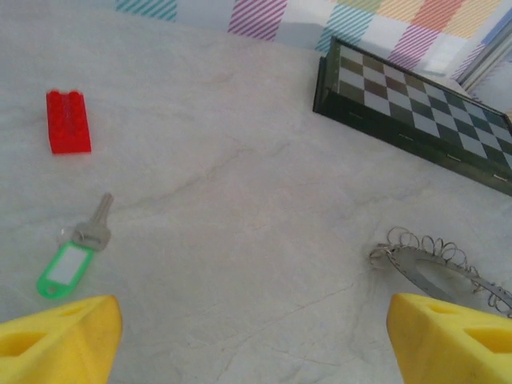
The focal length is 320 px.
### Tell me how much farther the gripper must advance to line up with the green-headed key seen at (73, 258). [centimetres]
11.4 cm

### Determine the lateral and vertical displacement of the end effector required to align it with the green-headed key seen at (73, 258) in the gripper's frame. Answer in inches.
left: 5.1 in and down: 2.7 in

